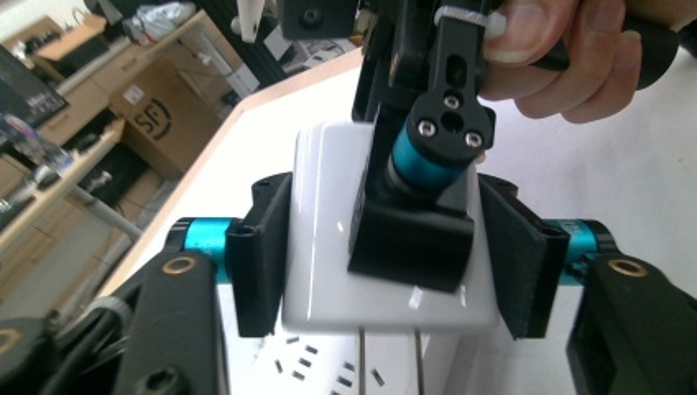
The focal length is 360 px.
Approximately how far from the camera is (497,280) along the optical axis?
8.5cm

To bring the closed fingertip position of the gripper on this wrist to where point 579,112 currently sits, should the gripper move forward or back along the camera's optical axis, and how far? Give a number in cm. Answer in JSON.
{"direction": "forward", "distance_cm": 3.5}

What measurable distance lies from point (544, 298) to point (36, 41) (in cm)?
314.2

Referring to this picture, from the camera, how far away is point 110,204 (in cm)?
245.6

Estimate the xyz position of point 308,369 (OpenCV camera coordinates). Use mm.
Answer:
(-19, 81, 168)

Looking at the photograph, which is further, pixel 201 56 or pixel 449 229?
pixel 201 56

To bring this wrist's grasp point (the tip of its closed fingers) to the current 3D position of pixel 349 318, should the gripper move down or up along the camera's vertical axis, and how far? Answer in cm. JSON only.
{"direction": "down", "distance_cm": 1.9}

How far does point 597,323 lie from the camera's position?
2.46 inches

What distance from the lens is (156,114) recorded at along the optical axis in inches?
91.16

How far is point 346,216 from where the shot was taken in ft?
0.288

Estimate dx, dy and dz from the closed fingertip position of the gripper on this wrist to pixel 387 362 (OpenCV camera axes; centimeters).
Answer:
(0.7, 6.3, 3.8)

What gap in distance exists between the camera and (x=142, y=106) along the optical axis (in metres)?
2.245

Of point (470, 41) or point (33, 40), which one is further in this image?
point (33, 40)

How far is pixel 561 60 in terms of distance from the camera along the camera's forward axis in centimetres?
12.0

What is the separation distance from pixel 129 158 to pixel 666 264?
3052 mm

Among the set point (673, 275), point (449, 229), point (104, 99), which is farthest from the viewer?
point (104, 99)

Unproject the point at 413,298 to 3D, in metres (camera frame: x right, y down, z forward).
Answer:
(0.015, 0.023, 0.081)

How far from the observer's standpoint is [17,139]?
130.8 centimetres

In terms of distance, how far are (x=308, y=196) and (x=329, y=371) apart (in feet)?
0.352

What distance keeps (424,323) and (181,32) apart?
243.0 cm

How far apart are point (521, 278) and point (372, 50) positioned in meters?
0.107

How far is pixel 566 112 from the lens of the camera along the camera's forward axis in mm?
152

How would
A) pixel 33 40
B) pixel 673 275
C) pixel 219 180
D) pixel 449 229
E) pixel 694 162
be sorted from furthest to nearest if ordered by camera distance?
1. pixel 33 40
2. pixel 219 180
3. pixel 694 162
4. pixel 673 275
5. pixel 449 229

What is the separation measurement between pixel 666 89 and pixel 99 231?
2603 mm

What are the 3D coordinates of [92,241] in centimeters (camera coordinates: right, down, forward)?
(-153.4, 26.0, 212.2)

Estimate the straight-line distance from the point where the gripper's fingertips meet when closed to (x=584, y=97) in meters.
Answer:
0.096

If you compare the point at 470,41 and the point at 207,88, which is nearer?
the point at 470,41
